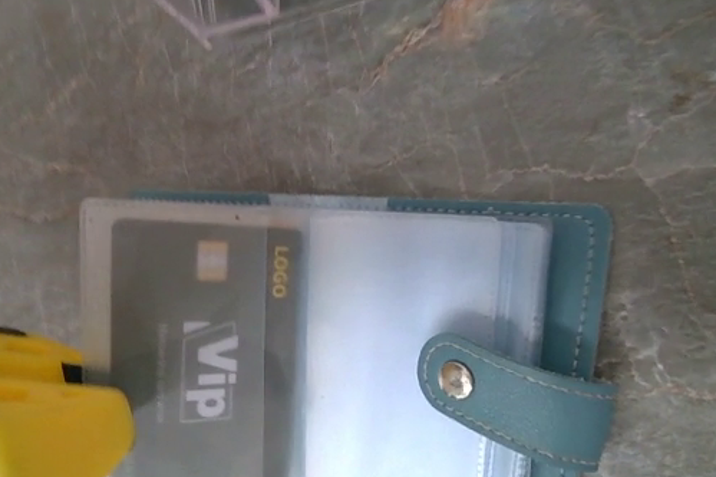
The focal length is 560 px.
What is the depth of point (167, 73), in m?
0.198
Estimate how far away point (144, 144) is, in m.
0.208
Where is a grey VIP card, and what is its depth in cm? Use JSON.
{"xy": [201, 372], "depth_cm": 16.0}
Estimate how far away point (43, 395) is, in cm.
12.4
